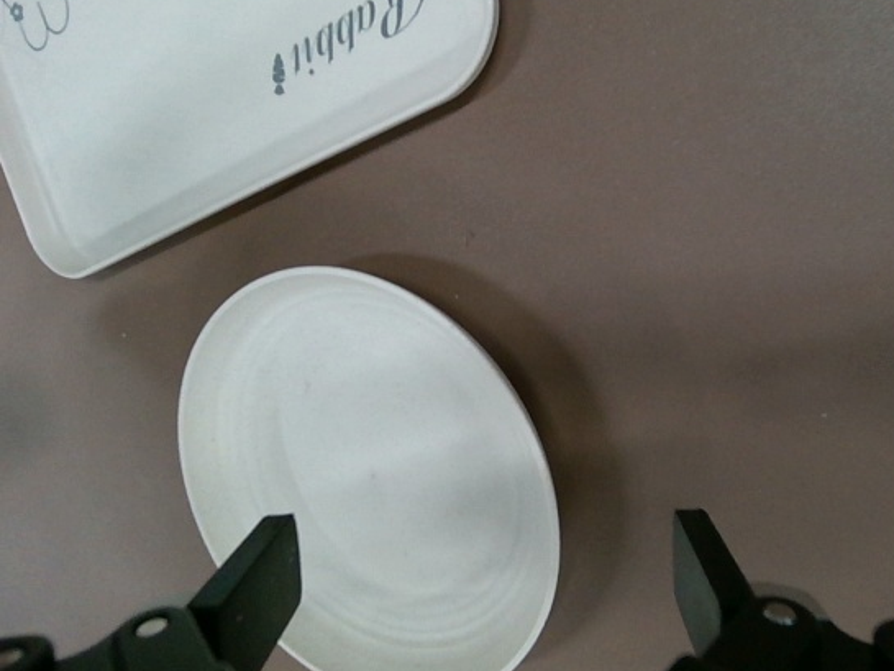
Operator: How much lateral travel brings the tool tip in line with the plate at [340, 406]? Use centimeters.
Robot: Just about 7.5 centimeters to the left.
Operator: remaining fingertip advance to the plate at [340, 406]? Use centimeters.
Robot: 12.8 centimeters in the pointing direction.
